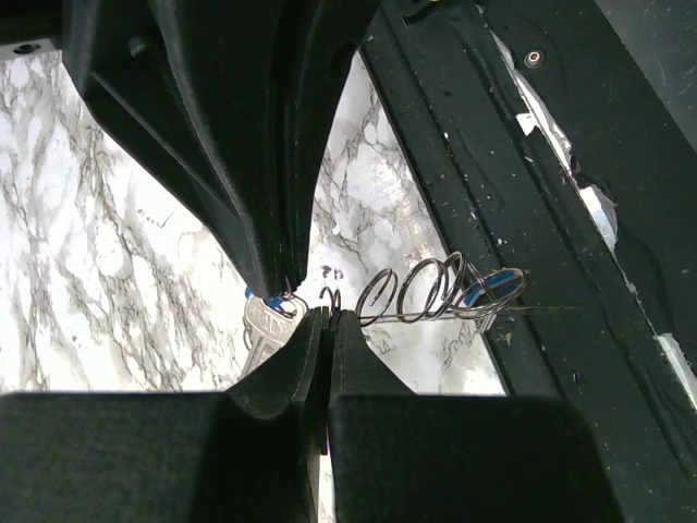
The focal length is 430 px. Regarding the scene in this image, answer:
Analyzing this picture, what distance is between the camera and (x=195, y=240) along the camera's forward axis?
407 millimetres

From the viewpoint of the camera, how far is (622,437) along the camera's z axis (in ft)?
0.820

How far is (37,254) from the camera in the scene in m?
0.519

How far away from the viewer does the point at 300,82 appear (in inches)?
3.48

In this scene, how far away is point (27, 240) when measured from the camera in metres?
0.531

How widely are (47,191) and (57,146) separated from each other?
0.185 feet

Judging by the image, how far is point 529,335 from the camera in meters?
0.279

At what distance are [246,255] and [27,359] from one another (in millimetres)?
536

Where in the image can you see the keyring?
[425, 289]

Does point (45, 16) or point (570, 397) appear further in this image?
point (570, 397)

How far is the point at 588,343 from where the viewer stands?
26.2 cm

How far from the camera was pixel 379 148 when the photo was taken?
0.333 m

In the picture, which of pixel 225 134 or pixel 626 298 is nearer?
pixel 225 134

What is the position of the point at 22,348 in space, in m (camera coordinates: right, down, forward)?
(-0.403, 0.099, 0.516)

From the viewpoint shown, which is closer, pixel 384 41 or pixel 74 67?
pixel 74 67

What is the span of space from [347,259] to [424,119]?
12.2cm

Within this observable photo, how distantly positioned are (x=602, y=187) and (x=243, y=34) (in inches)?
10.21

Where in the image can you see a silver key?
[261,327]

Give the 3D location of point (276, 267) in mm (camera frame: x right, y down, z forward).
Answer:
(-23, 0, 129)
